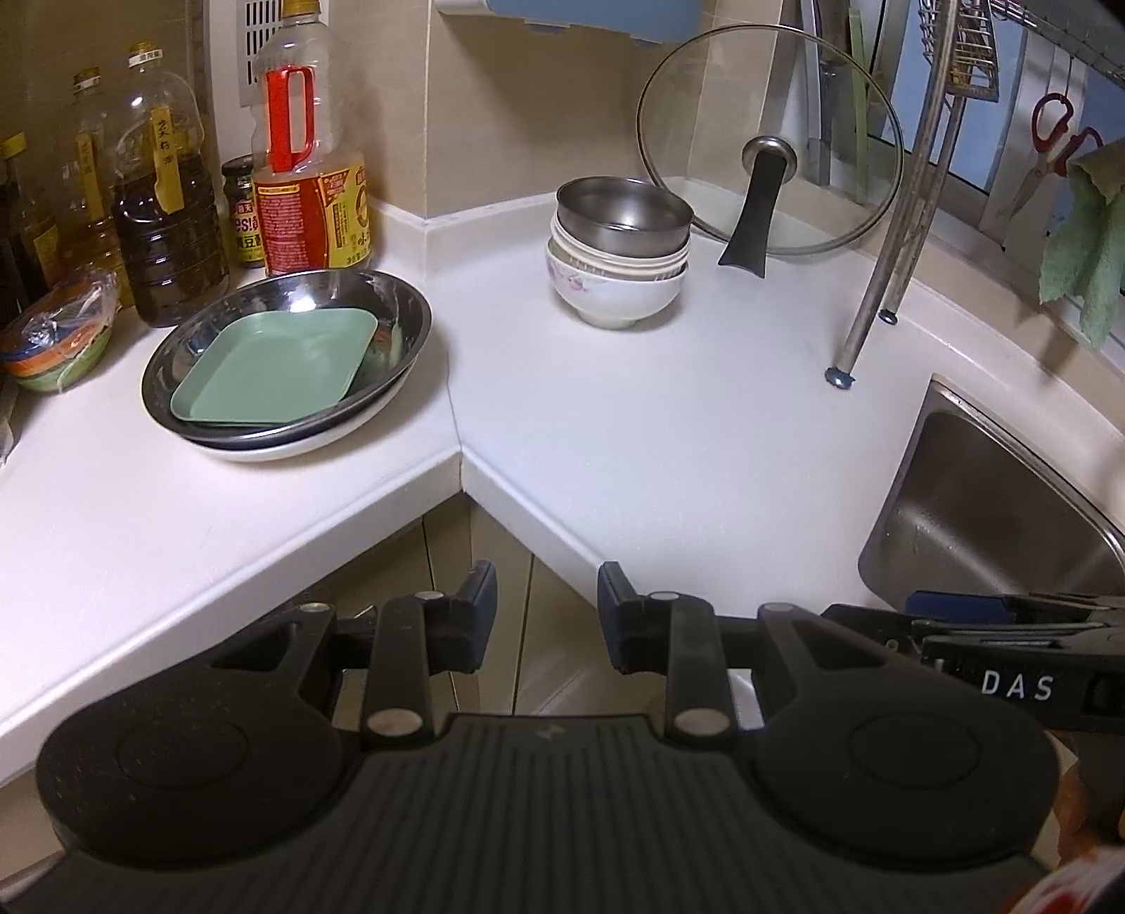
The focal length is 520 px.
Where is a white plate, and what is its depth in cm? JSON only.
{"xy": [294, 448], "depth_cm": 28.1}
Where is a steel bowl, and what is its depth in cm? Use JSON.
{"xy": [400, 309], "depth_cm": 36.9}
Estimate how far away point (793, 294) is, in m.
0.578
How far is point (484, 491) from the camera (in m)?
0.331
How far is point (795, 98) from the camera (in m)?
0.603
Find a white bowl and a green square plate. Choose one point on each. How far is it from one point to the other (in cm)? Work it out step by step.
White bowl: at (607, 303), depth ≈ 41.4 cm
Green square plate: at (275, 366), depth ≈ 35.7 cm
Offset in the image plane ≈ 26.2 cm
Depth offset = 41.4 - 35.7 = 5.7 cm
Distance = √(offset in the image plane² + depth offset²) = √(26.2² + 5.7²) = 26.8 cm
